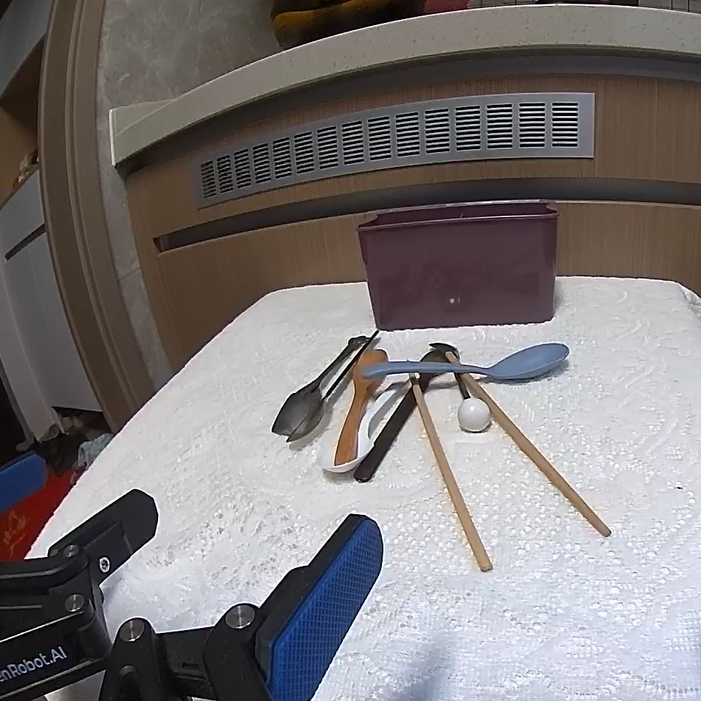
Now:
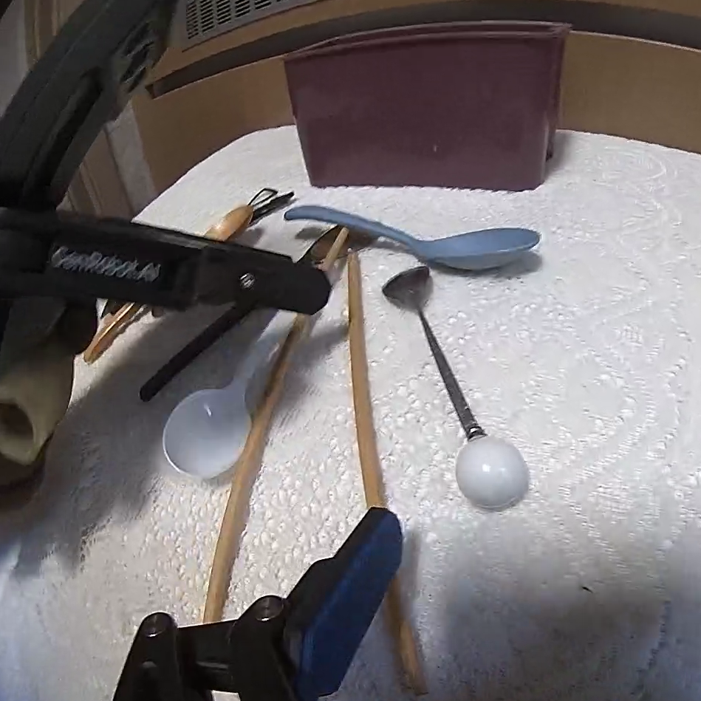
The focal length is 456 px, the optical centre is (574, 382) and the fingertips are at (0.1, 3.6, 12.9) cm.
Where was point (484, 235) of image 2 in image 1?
[533, 350]
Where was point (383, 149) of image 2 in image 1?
[438, 299]
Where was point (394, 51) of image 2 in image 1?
[443, 228]
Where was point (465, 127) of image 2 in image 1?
[503, 281]
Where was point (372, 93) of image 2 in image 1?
[434, 259]
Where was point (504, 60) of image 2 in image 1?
[529, 234]
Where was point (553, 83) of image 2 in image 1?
[554, 246]
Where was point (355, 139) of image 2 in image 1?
[416, 293]
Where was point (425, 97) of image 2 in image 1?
[473, 262]
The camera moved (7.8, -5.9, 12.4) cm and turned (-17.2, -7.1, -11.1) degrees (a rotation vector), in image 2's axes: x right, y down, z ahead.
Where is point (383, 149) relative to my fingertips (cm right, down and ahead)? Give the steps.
Same point in image 1: (438, 299)
Lens distortion: too large to triangulate
Depth ≈ 24.8 cm
Right of the camera ≈ -12.3 cm
Down from the camera ≈ -15.0 cm
From the fingertips = (right, down, depth) − fingertips = (-12.3, -15.0, 24.8) − (0.1, 3.6, 12.9) = (-12.4, -18.6, 11.9) cm
Between the fingers? no
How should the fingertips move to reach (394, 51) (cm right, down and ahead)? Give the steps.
Same point in image 1: (443, 228)
Lens distortion: too large to triangulate
Depth ≈ 19.5 cm
Right of the camera ≈ -10.3 cm
Down from the camera ≈ -19.0 cm
From the fingertips = (right, down, depth) − fingertips = (-10.3, -19.0, 19.5) − (0.1, 3.6, 12.9) = (-10.4, -22.6, 6.6) cm
Between the fingers? no
